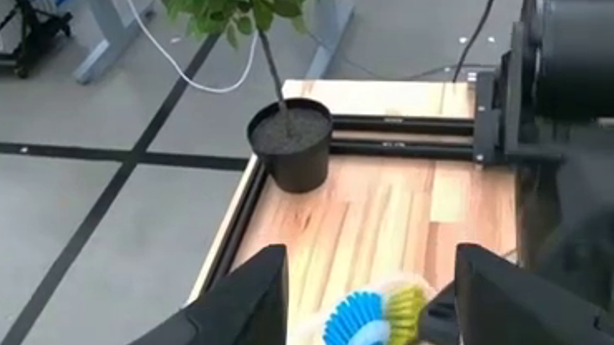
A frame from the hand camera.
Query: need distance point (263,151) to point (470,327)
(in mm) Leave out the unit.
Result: 645
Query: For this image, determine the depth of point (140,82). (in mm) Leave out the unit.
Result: 2707
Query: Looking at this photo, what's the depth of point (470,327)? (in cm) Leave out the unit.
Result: 9.5
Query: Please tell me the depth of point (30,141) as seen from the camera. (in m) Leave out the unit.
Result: 2.491
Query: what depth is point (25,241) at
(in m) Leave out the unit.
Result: 2.032
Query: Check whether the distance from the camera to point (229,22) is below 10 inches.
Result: no
